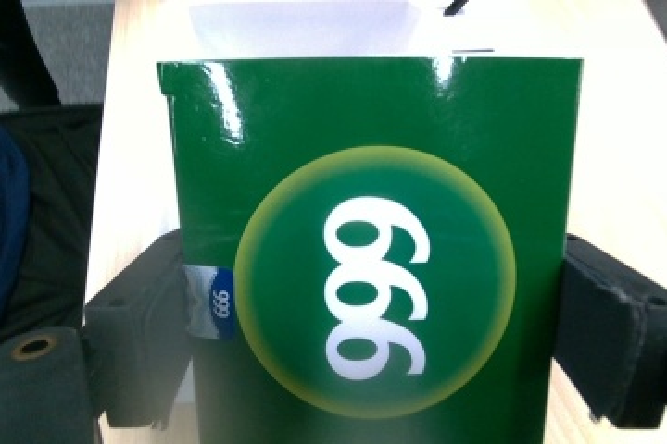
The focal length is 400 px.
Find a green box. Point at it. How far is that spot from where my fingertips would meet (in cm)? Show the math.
Where the fingertips would meet: at (361, 245), depth ≈ 11.2 cm
Green box: at (371, 169), depth ≈ 7.1 cm
Ahead = object depth - fingertip depth = 7.1 - 11.2 = -4.1 cm
Right of the fingertips ≈ -0.1 cm
Down from the fingertips ≈ -1.6 cm
Distance = √(ahead² + right² + down²) = √((-4.1)² + (-0.1)² + (-1.6)²) = 4.4 cm
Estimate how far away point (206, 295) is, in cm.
7.8
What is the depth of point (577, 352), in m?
0.074
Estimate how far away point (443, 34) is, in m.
0.429
